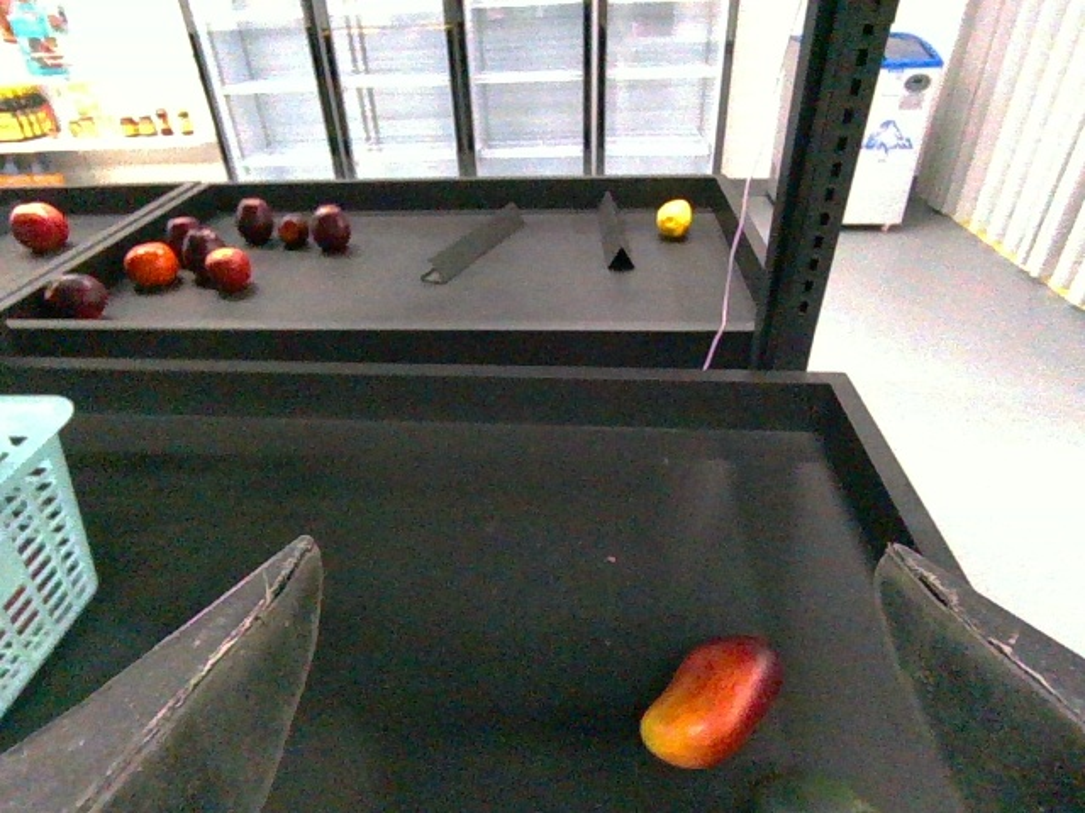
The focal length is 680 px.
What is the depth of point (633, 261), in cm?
123.5
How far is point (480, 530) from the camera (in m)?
0.674
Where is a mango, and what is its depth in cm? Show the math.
Location: (712, 700)
Edges: (668, 762), (761, 639)
Size in pixels = √((761 − 668)² + (762 − 639)²) = 154 px
Physical size ≈ 11.4 cm
Distance = focal length × physical size / size in pixels = 680 × 11.4 / 154 = 50.3 cm
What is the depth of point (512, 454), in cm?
78.0
